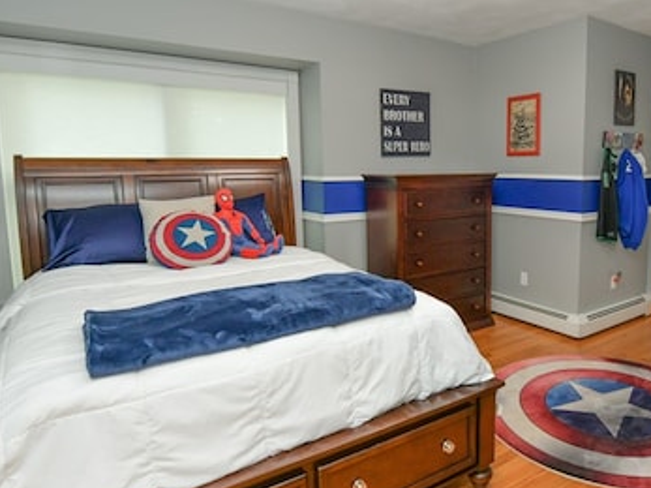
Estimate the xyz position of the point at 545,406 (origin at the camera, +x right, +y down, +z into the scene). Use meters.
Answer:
(1.21, 0.89, 2.62)

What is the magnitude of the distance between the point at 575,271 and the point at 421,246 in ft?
3.84

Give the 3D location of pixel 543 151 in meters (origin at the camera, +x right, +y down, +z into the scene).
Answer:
(1.70, -0.73, 3.63)

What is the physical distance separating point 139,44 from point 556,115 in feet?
9.27

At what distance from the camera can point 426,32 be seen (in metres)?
3.84

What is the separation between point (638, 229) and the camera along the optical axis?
3.44 m

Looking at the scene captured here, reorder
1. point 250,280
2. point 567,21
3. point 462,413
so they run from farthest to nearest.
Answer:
point 567,21 > point 250,280 > point 462,413

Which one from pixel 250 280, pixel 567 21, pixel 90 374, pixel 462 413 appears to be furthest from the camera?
pixel 567 21

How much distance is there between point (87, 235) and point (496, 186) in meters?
2.96

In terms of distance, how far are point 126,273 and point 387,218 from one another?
169cm

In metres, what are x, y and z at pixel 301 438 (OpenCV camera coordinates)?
(-0.06, 0.62, 1.71)

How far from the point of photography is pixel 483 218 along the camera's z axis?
3800 millimetres

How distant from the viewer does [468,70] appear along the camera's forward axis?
13.7ft

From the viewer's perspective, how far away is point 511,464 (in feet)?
7.23

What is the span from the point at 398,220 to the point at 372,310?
171cm

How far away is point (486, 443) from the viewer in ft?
6.61

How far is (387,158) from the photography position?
3.98 meters

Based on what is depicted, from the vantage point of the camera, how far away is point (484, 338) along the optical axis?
3.67m

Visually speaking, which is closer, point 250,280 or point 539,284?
point 250,280

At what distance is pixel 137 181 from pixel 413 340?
2.22m

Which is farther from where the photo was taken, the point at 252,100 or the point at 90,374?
the point at 252,100

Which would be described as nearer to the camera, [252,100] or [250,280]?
[250,280]

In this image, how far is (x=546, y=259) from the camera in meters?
3.71
